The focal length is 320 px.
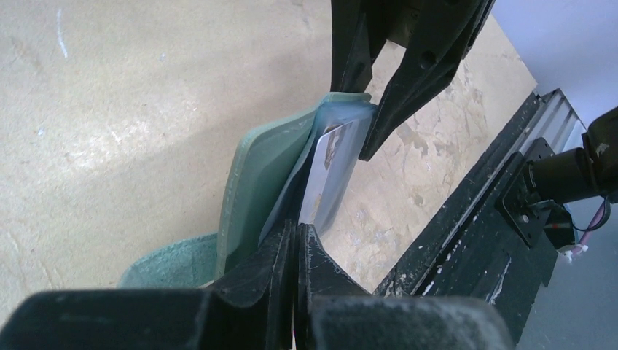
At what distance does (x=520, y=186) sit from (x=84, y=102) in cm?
46.1

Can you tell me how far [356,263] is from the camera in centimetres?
25.5

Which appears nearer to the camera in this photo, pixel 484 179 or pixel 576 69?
pixel 484 179

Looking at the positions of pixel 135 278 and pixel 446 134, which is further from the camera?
pixel 446 134

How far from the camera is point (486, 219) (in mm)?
356

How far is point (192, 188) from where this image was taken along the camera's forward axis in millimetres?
209

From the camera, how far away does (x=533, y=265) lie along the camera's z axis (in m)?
0.37

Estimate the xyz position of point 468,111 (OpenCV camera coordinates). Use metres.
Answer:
(0.209, -0.086, 0.420)

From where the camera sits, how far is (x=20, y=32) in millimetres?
187

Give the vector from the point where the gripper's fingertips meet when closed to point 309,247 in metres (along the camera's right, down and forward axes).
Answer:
(0.006, -0.001, -0.043)

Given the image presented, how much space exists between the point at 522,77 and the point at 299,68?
1.544 ft

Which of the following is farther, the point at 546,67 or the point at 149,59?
the point at 546,67

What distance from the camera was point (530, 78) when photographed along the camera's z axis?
22.25 inches

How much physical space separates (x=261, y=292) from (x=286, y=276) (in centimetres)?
1.9

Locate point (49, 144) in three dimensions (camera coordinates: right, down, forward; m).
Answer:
(-0.150, -0.018, 0.177)

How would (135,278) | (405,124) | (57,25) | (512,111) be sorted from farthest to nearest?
(512,111)
(405,124)
(57,25)
(135,278)

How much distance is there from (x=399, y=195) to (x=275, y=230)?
0.20m

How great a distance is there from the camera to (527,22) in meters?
0.57

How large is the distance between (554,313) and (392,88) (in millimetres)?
362

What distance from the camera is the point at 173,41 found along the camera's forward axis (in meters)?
0.23

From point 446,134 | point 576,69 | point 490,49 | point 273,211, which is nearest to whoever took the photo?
point 273,211

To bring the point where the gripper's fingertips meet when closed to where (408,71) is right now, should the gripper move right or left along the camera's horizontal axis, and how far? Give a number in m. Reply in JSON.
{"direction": "right", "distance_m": 0.056}

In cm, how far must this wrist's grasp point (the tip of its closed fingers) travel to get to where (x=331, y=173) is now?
3.3

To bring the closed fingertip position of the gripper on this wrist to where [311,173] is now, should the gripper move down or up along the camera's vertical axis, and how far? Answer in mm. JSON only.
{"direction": "up", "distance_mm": 26}

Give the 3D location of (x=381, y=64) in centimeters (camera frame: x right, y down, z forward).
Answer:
(7.7, -12.6, 35.4)

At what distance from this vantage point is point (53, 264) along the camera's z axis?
6.35 inches

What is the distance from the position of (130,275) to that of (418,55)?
0.19 m
